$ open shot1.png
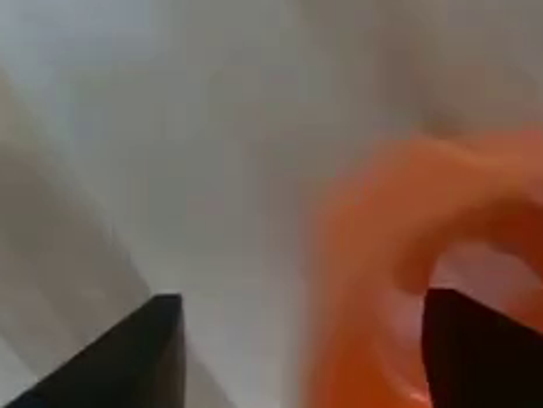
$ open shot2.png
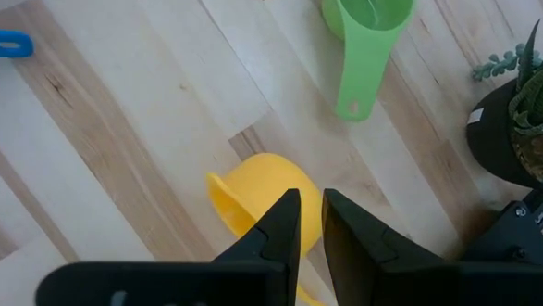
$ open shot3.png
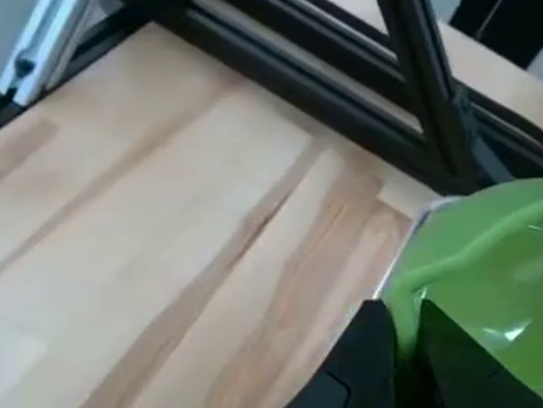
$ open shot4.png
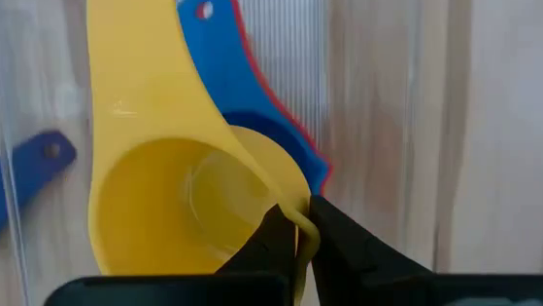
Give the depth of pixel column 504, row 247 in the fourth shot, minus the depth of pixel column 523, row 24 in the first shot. 4.7 inches
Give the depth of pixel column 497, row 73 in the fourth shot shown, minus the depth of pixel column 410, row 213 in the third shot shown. -5.2 inches
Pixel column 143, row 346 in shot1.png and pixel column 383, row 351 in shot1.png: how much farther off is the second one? About 1.7 inches
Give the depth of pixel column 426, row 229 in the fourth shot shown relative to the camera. About 9.0 inches
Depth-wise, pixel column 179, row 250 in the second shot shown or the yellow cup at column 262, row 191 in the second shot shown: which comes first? The yellow cup at column 262, row 191 in the second shot shown
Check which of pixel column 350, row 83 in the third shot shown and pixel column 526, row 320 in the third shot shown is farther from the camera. Pixel column 350, row 83 in the third shot shown
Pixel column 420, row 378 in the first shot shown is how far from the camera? About 5.1 inches
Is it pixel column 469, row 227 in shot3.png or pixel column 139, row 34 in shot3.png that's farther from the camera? Pixel column 139, row 34 in shot3.png
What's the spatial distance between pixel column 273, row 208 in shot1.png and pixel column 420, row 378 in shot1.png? About 1.5 inches
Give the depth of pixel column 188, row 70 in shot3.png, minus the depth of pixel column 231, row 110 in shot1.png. 10.5 inches
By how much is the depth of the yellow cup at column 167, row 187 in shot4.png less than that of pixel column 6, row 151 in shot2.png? 3.0 inches
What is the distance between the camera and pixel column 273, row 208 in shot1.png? About 4.7 inches
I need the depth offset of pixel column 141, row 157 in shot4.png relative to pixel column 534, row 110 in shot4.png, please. About -4.3 inches
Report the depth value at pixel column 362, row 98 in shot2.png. About 8.9 inches
